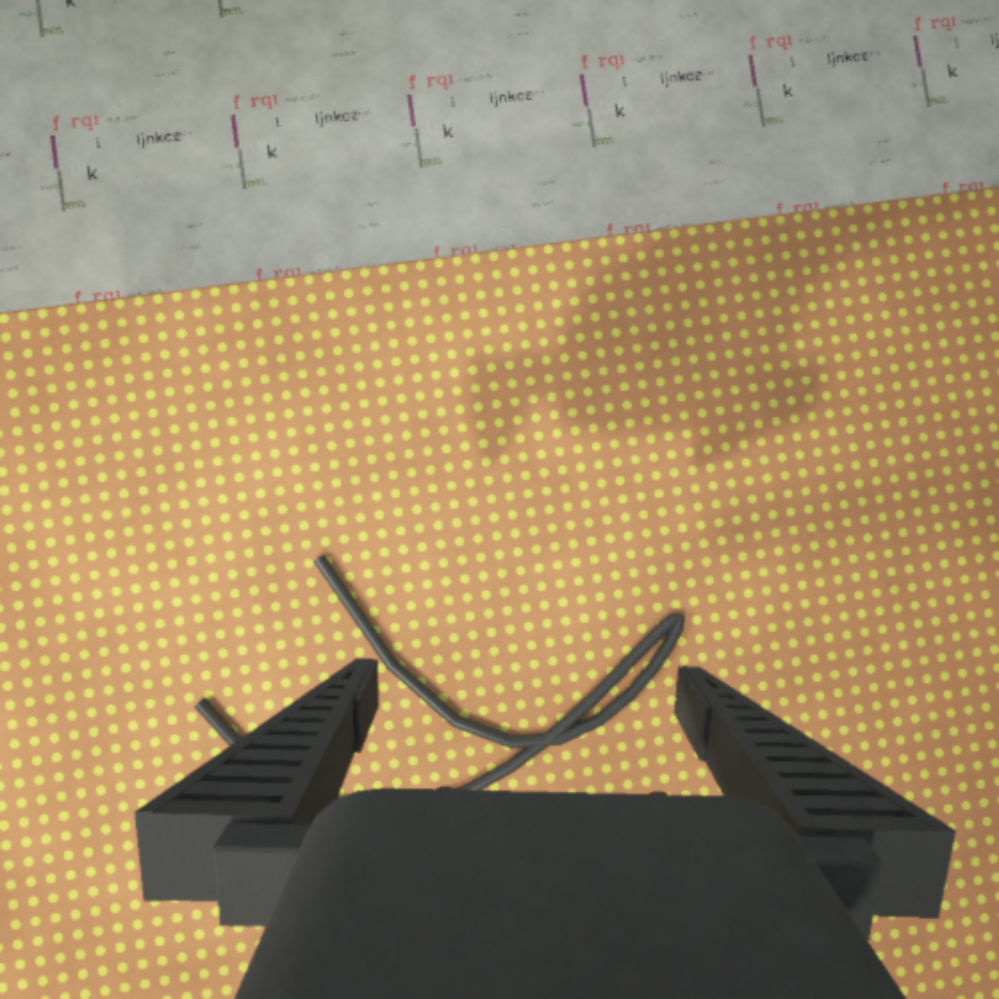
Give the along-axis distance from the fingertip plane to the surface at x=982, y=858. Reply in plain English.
4.1 in or so.
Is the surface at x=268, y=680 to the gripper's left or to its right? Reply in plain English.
It's left for the surface at x=268, y=680.
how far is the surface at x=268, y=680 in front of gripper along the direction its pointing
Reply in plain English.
Close to 4.4 in.
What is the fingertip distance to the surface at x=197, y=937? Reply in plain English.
Estimated at 9.9 in.
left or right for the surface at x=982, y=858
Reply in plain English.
Going by the photo, right.
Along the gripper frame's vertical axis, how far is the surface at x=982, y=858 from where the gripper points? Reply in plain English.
The surface at x=982, y=858 is 6.0 in down.
